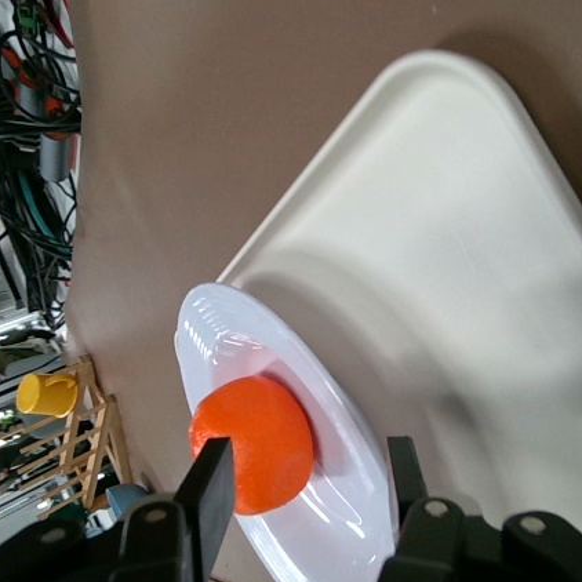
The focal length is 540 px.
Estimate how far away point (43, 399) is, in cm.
87.9
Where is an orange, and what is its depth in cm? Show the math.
Position in the image: (253, 410)
Endpoints: (216, 391), (296, 494)
Size in pixels = √((296 - 216)² + (494 - 391)²) = 130 px
True size ≈ 7.2 cm
Distance from the camera = focal length × true size / size in pixels = 540 × 7.2 / 130 = 29.9 cm
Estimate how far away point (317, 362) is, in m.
0.204
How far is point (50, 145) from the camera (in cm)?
57.4
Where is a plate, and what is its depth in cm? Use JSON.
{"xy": [327, 541], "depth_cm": 34.2}
